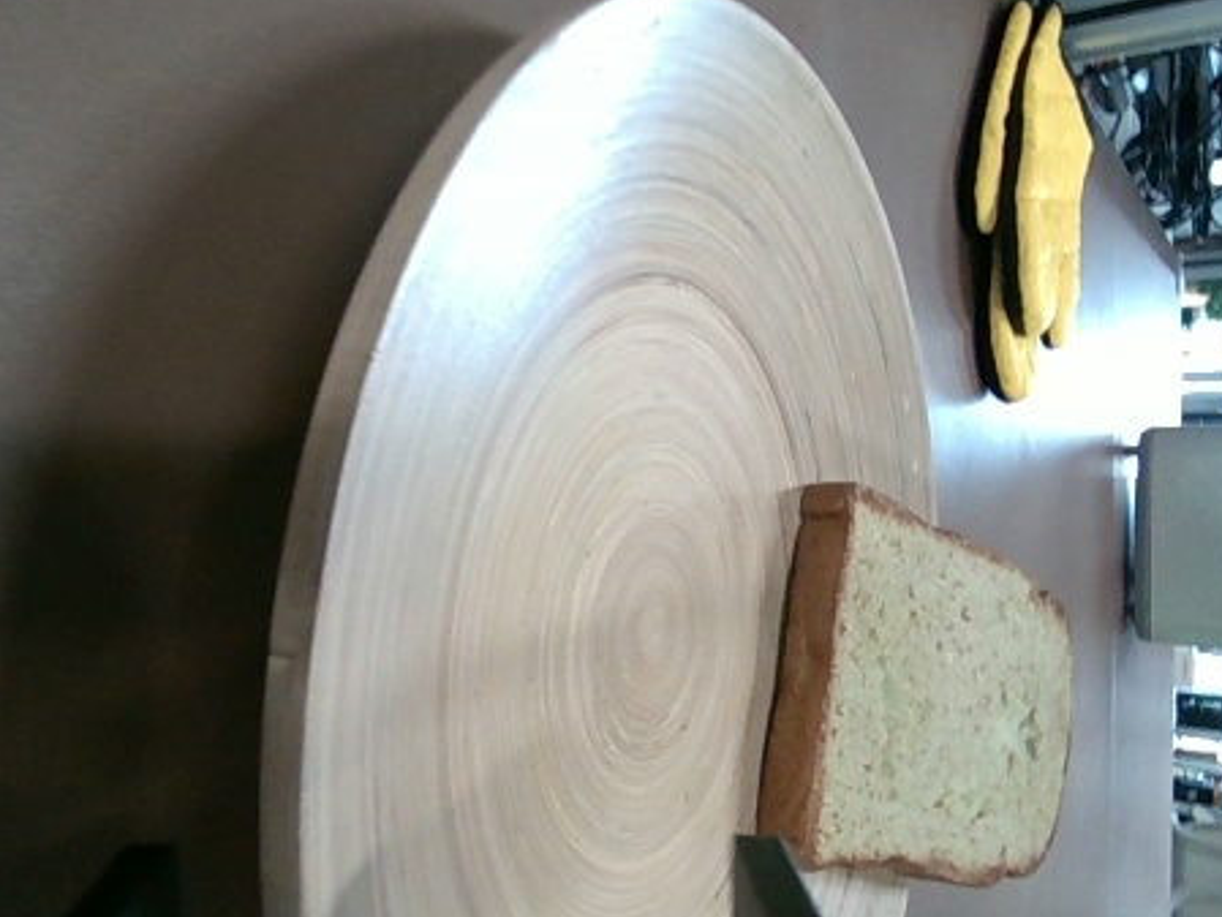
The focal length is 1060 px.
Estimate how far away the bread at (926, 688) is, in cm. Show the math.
Actual size ≈ 10.8 cm
Edge pixels: (899, 869), (949, 535)
Size in pixels = √((949 - 899)² + (869 - 535)²) = 338 px
Depth = focal length · actual size / size in pixels = 1060 · 10.8 / 338 = 33.9 cm
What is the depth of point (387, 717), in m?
0.171
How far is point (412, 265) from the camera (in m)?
0.150
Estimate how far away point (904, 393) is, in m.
0.362
